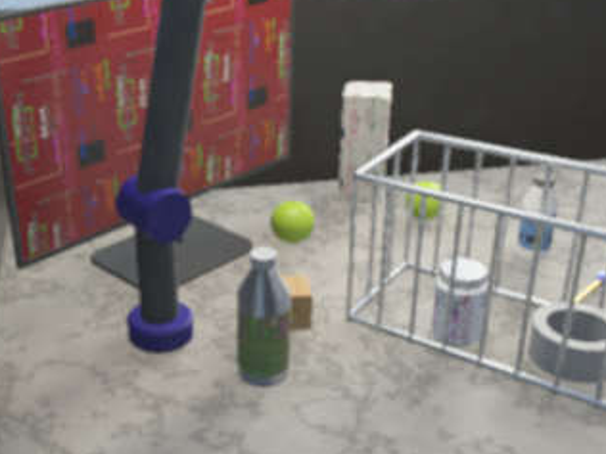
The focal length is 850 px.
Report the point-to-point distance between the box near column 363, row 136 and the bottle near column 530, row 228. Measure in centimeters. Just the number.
31
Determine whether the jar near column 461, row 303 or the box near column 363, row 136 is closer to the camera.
jar
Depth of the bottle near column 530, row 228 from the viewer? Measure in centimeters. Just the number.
132
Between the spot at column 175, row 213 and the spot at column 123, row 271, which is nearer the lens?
spot at column 175, row 213
